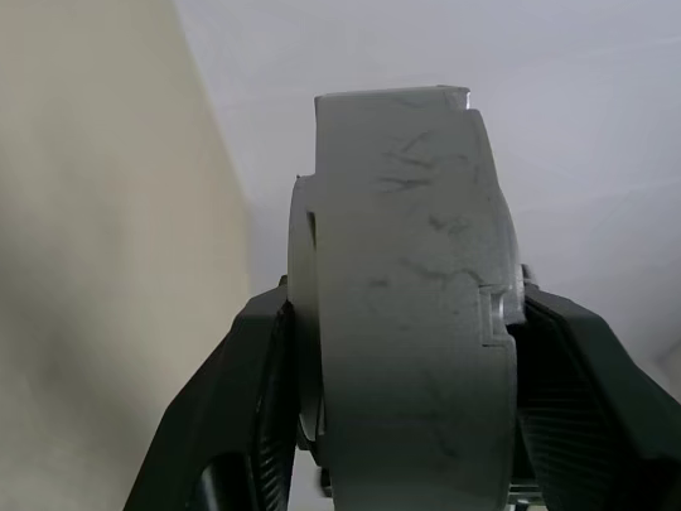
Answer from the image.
Tell me the distance from the viewpoint to the thinner grey disc at (308, 326). Use a full sentence.
=> From the lens, the thinner grey disc at (308, 326) is about 85 mm away.
Quick one: depth of the surface at (343, 285)? Use a full sentence.
=> From the viewpoint of this photo, the surface at (343, 285) is 78 mm away.
I'm trying to figure out if the surface at (399, 275) or the surface at (242, 158) is closer to the camera. Which? Use a full sentence.
=> Of the surface at (399, 275) and the surface at (242, 158), the camera is closer to the surface at (399, 275).
Roughly how far is the surface at (429, 109) from the thinner grey disc at (308, 326) in the actual scene? Use a full sentence.
=> The direct distance between the surface at (429, 109) and the thinner grey disc at (308, 326) works out to 51 mm.
Say the depth of the surface at (356, 332). Use a full sentence.
=> From where the picture was taken, the surface at (356, 332) is about 76 mm away.
